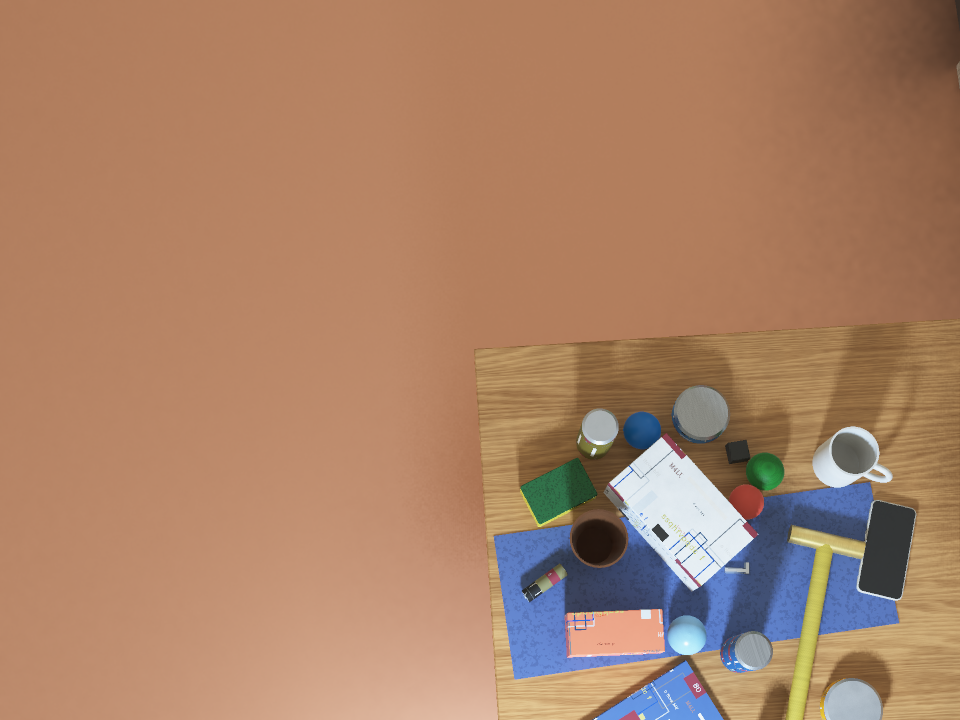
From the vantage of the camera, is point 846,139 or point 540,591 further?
point 846,139

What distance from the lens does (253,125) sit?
10.677ft

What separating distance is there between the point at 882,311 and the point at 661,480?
1231mm

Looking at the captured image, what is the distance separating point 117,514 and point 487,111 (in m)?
1.184

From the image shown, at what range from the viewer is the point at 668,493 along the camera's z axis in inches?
83.22

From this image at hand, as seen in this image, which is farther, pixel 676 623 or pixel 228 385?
pixel 228 385

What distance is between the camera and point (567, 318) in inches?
124.03

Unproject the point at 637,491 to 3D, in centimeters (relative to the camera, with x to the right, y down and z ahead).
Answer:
(22.7, 19.0, 211.4)

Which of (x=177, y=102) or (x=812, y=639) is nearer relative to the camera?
(x=812, y=639)

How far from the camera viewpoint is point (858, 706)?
2.103m

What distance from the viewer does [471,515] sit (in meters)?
3.050

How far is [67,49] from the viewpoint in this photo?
10.817 feet

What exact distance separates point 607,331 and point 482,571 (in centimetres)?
57.7

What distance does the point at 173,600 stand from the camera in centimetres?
300.8

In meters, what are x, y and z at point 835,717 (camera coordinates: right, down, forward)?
(0.509, 0.512, 2.100)

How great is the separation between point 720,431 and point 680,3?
145.5cm

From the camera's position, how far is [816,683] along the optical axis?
2145 mm
